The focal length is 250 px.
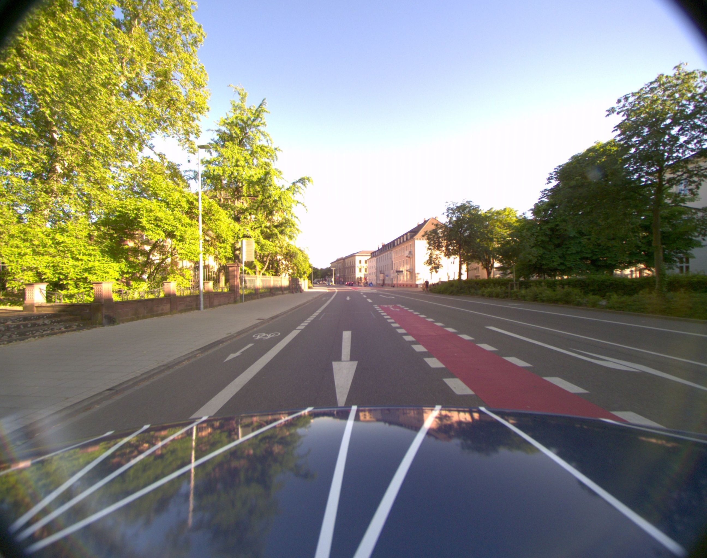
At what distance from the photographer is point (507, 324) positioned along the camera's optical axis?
8709 millimetres

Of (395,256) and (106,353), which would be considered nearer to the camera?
(106,353)

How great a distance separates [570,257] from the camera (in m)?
22.5

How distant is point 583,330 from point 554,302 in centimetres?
922

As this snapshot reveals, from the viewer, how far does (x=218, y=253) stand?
15.4m

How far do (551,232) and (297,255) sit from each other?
27.8 metres

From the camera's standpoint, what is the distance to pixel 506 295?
804 inches

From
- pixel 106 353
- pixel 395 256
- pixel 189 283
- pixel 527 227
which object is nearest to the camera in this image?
pixel 106 353

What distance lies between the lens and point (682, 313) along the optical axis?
30.9 feet

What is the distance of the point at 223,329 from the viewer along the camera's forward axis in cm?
874

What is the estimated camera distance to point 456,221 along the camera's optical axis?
2650cm

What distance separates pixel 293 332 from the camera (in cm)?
841

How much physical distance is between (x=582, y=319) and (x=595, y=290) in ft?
38.4

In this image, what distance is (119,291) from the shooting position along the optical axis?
11187mm

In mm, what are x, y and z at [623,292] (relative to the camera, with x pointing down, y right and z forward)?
(733, 17748, 16375)

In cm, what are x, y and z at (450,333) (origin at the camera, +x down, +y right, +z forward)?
(157, 293, 763)

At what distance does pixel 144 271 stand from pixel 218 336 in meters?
9.35

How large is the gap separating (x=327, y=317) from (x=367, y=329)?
371cm

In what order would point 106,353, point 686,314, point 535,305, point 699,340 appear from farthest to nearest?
point 535,305
point 686,314
point 699,340
point 106,353

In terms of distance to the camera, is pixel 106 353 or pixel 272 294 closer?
pixel 106 353

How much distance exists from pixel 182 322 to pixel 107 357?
14.9 feet

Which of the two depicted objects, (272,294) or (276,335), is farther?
(272,294)

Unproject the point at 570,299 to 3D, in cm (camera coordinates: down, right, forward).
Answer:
(106, 1260, 1450)
